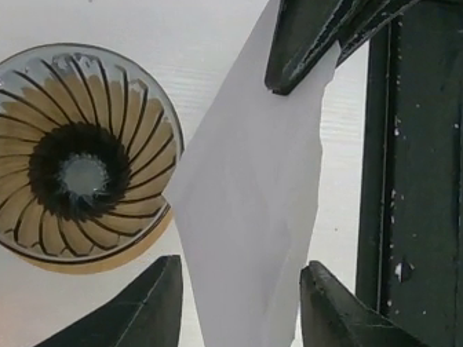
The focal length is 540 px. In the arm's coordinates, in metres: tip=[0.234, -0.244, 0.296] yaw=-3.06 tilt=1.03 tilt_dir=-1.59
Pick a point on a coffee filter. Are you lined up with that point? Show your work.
Coffee filter: at (248, 192)
Spot straight below the gripper: (221, 277)
Offset right in the picture ~ 0.008 m
Offset up in the picture ~ 0.029 m
Picture right, in the arm's axes = (cos(yaw), sin(yaw)) = (cos(-3.06), sin(-3.06)) = (-0.997, -0.082)
Picture up, in the arm's axes = (-sin(yaw), cos(yaw)) = (0.082, -0.997)
Move = offset right * picture right + offset up * picture up = 0.008 * (-0.997, -0.082) + 0.029 * (0.082, -0.997) = (-0.006, -0.030) m
Target = tip + move = (0.234, -0.244) + (-0.006, -0.030) = (0.228, -0.274) m
Length of the move = sqrt((-0.006)**2 + (-0.030)**2) = 0.031 m
Lined up (within 0.02 m)? 0.031 >= 0.02, so no
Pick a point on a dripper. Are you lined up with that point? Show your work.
Dripper: at (69, 157)
Spot straight below the gripper: (221, 277)
Offset right in the picture ~ -0.077 m
Offset up in the picture ~ 0.077 m
Picture right, in the arm's axes = (cos(yaw), sin(yaw)) = (cos(-3.06), sin(-3.06)) = (-0.997, -0.082)
Picture up, in the arm's axes = (-sin(yaw), cos(yaw)) = (0.082, -0.997)
Move = offset right * picture right + offset up * picture up = -0.077 * (-0.997, -0.082) + 0.077 * (0.082, -0.997) = (0.083, -0.070) m
Target = tip + move = (0.234, -0.244) + (0.083, -0.070) = (0.317, -0.314) m
Length of the move = sqrt(0.083**2 + (-0.070)**2) = 0.109 m
Lined up (within 0.02 m)? 0.109 >= 0.02, so no
